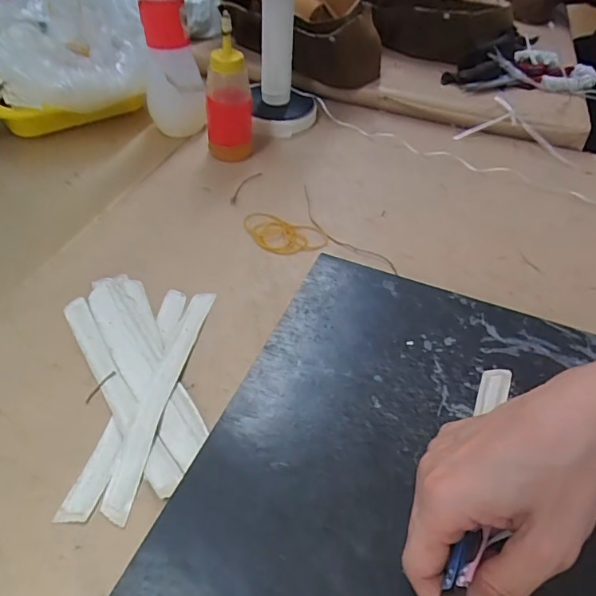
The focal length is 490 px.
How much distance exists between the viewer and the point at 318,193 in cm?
53.1

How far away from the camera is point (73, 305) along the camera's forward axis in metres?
0.39

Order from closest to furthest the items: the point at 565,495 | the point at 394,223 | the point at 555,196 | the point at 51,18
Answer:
the point at 565,495, the point at 394,223, the point at 555,196, the point at 51,18

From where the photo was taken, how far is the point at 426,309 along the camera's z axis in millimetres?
384

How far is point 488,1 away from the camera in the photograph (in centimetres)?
73.1

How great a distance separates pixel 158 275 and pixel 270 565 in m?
0.26

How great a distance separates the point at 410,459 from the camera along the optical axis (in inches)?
11.64

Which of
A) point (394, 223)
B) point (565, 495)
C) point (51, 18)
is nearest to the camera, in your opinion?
point (565, 495)

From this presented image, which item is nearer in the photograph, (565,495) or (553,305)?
(565,495)

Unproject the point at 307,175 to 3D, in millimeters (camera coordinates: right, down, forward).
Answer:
(11, -138, 554)

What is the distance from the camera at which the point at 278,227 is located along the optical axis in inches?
19.12

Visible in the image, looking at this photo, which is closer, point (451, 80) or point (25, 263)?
point (25, 263)

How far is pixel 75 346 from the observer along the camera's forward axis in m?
0.37

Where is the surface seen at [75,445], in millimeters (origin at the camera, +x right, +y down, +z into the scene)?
(-143, 94, 314)

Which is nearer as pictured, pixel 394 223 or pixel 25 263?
pixel 25 263

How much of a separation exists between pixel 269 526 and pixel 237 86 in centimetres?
43.6

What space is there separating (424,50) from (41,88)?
1.795ft

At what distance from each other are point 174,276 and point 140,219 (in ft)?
0.32

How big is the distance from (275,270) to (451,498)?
272 millimetres

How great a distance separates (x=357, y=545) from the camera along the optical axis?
26.1cm

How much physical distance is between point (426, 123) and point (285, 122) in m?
0.20

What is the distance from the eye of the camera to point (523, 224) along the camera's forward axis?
1.732 ft

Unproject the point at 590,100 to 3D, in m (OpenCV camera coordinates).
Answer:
(0.406, -0.275, 0.683)
